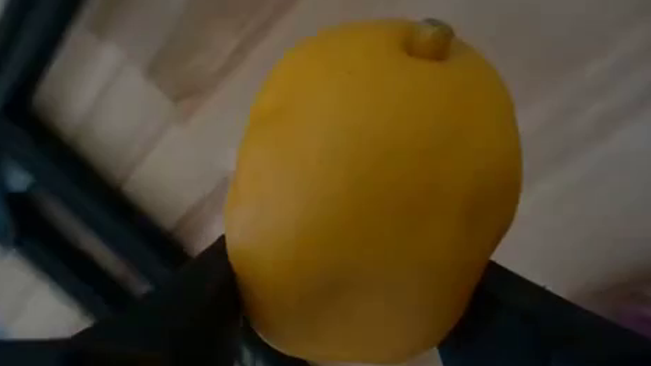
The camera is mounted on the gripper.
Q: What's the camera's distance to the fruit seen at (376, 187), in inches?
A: 2.4 in.
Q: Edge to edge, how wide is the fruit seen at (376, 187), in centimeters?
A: 4.3 cm.
